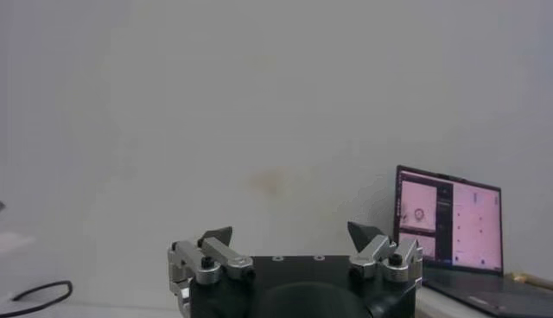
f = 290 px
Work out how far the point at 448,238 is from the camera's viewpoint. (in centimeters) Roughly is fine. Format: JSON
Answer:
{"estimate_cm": 74}
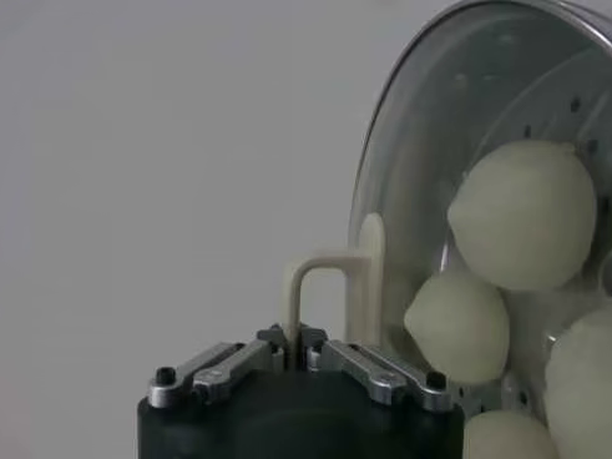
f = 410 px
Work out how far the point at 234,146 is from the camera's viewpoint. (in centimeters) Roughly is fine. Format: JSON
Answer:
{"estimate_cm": 50}
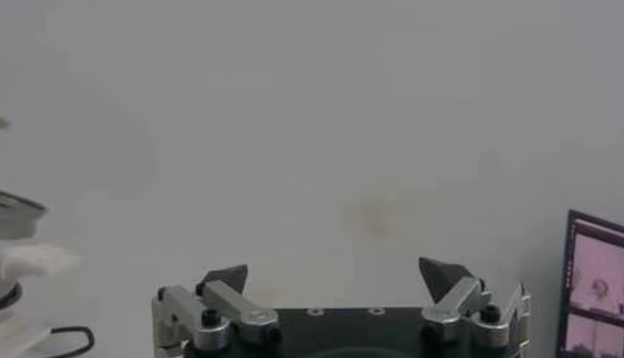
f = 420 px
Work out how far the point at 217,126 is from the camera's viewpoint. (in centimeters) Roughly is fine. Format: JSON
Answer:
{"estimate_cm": 68}
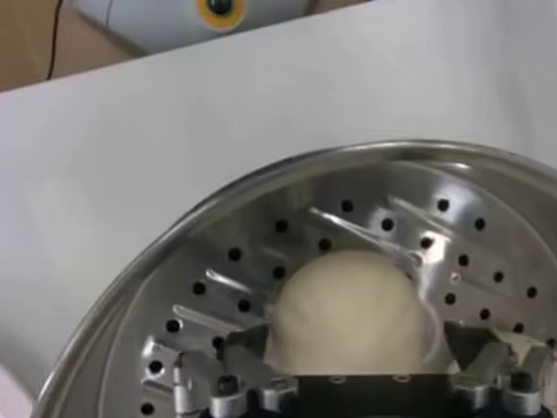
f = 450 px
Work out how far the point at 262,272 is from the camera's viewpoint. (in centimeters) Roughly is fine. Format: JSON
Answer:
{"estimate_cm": 23}
